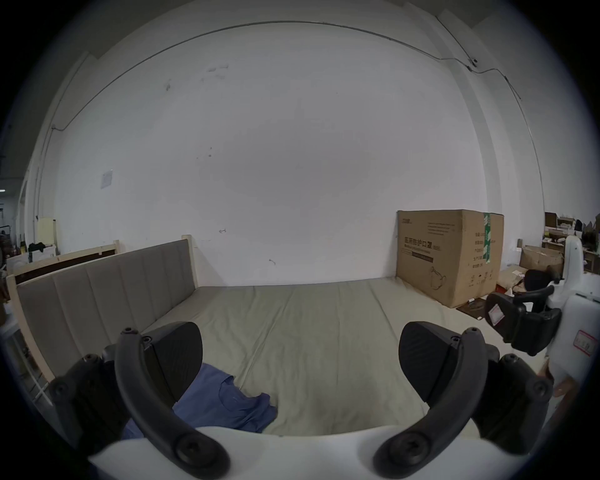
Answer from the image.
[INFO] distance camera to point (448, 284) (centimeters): 69.6
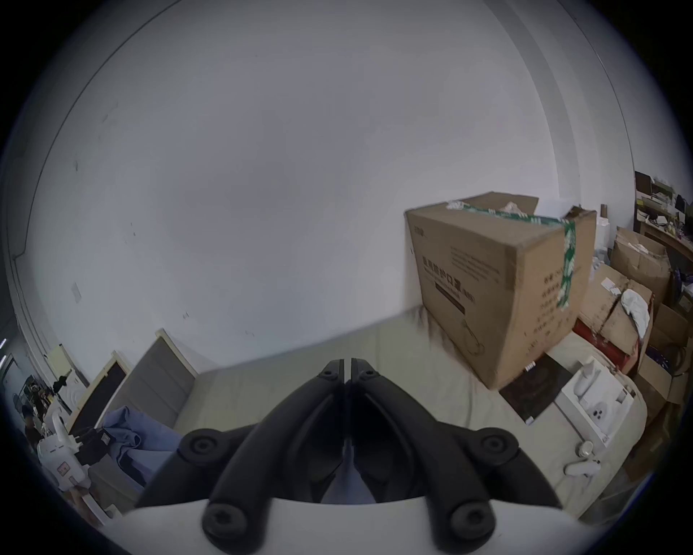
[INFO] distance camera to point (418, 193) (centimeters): 83.3
